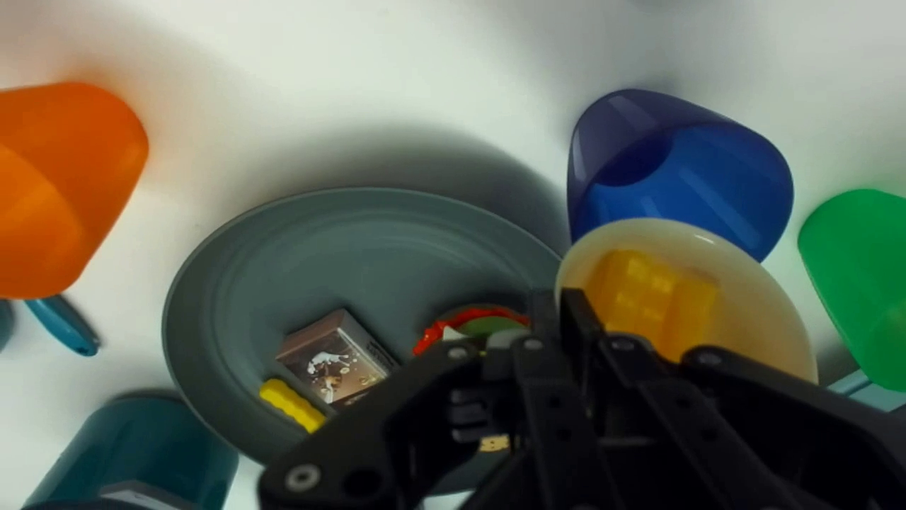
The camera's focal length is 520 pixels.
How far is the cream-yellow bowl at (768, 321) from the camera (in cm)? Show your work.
Real size ≈ 8.1 cm
Opposite edges: (576, 243), (814, 355)
Size in pixels = √((814 - 576)² + (355 - 243)²) = 263 px
Distance from the camera = focal length × real size / size in pixels = 520 × 8.1 / 263 = 16.0 cm
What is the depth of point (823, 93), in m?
0.242
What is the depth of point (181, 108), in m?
0.250
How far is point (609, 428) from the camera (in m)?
0.121
